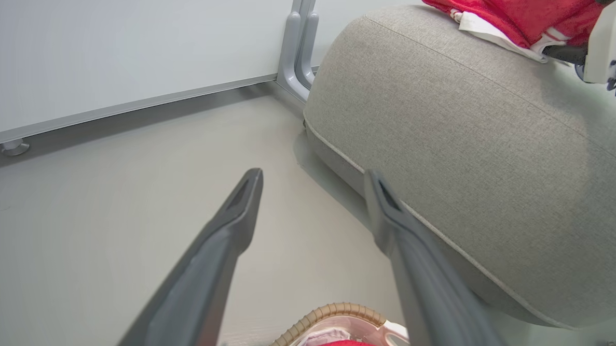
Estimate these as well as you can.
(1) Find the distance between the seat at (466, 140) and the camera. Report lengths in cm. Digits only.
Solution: 31.5
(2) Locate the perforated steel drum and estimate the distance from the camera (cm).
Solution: Not in this picture
